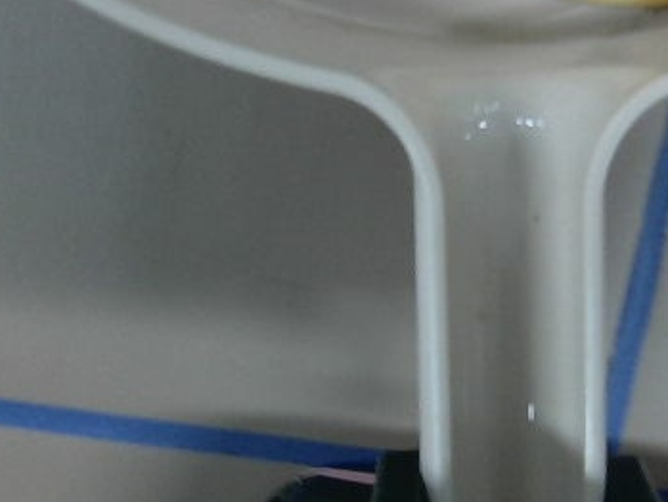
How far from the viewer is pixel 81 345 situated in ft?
1.024

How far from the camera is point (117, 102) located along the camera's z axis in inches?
11.63

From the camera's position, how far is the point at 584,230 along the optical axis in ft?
0.474

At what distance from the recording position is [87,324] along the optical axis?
31.1 centimetres

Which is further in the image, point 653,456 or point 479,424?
point 653,456

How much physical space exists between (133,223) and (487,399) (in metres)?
0.183

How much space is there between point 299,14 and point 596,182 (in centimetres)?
8.5

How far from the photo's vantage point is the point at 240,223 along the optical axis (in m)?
0.299

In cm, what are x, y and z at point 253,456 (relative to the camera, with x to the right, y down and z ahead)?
(-2.8, 7.1, 31.4)

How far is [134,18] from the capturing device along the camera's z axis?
154 millimetres

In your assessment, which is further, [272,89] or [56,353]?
[56,353]

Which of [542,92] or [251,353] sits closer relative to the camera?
[542,92]

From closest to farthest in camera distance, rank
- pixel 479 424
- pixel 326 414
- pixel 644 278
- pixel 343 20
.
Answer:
1. pixel 479 424
2. pixel 343 20
3. pixel 644 278
4. pixel 326 414

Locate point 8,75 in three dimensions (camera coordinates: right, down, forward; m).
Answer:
(-0.100, -0.054, 0.297)

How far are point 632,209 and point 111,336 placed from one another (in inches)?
7.00

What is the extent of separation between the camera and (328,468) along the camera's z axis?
31.0 centimetres

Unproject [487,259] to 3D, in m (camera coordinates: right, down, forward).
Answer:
(0.025, 0.001, 0.146)

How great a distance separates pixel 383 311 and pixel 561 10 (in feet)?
0.425

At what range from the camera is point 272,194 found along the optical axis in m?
0.296

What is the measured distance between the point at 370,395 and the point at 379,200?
67mm

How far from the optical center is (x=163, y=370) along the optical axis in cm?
31.1

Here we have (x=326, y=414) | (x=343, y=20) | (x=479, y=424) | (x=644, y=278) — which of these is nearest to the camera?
(x=479, y=424)

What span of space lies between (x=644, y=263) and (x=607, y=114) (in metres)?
0.156
